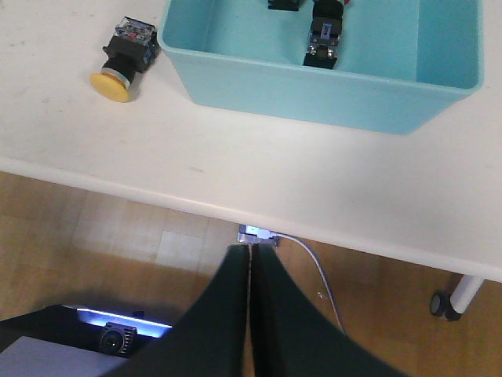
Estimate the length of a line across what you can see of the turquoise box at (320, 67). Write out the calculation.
True span ≈ 22.9 cm
Endpoints: (175, 67), (482, 67)
Span in pixels = 482 − 175 = 307 px
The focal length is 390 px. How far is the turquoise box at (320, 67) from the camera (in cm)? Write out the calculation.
Distance from the camera = focal length × true span / span in pixels = 390 × 22.9 / 307 = 29.1 cm
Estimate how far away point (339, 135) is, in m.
0.38
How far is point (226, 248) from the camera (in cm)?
115.2
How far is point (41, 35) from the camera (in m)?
0.41
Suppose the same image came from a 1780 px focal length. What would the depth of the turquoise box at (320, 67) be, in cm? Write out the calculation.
Distance from the camera = focal length × true span / span in pixels = 1780 × 22.9 / 307 = 132.8 cm
